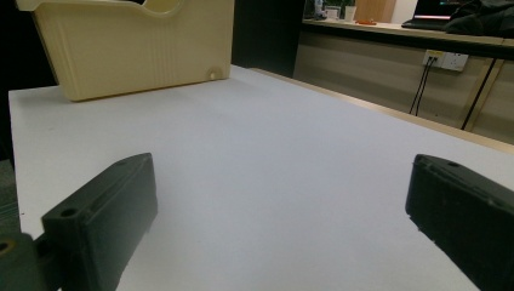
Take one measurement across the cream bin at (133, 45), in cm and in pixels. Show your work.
Actual size ~ 33.2 cm
Edges: (46, 50), (230, 50)
Apparent size = 230 - 46 = 184 px
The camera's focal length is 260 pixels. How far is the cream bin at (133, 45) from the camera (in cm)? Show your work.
Depth = focal length * actual size / apparent size = 260 * 33.2 / 184 = 46.9 cm
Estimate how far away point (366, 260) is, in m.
0.195
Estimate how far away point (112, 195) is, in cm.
6.6
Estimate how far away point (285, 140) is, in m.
0.360
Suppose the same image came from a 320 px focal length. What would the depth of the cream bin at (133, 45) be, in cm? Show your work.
Depth = focal length * actual size / apparent size = 320 * 33.2 / 184 = 57.7 cm
